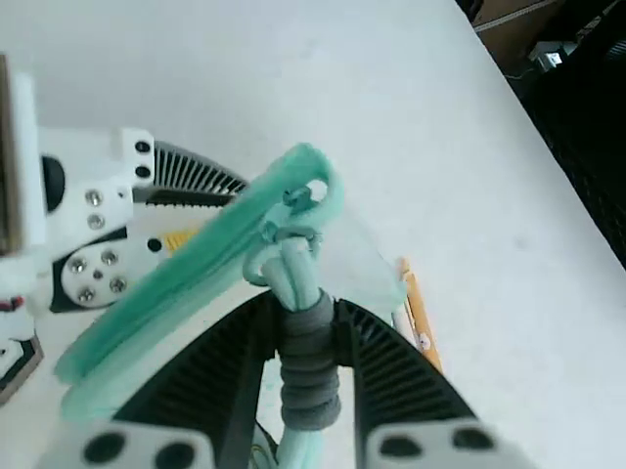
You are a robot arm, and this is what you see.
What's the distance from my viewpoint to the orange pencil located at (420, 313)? Somewhere near 37.6 centimetres.
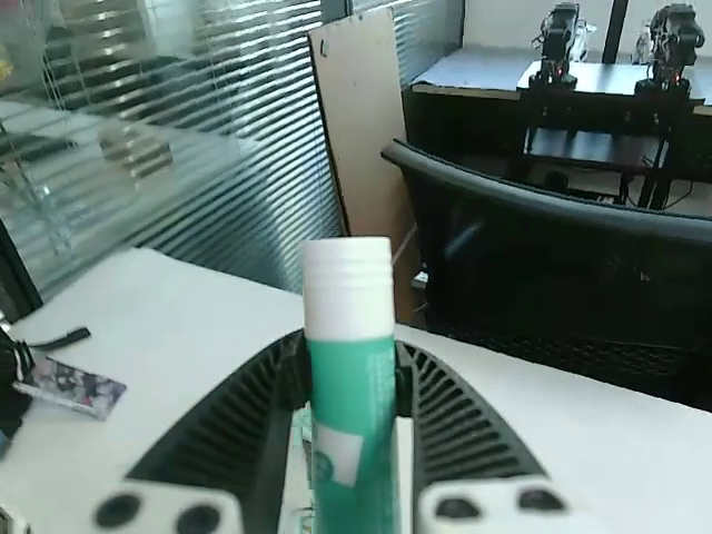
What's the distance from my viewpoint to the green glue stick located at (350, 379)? Somewhere near 12.1 centimetres.
